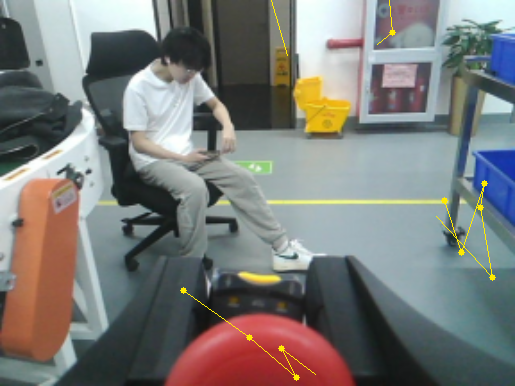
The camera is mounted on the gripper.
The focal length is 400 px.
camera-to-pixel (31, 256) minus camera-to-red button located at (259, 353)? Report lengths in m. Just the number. 0.87
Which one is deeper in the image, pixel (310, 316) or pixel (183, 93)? pixel (183, 93)
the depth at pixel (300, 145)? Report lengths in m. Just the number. 3.74
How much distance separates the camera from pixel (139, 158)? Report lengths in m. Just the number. 1.94
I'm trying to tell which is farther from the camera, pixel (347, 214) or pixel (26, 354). pixel (347, 214)
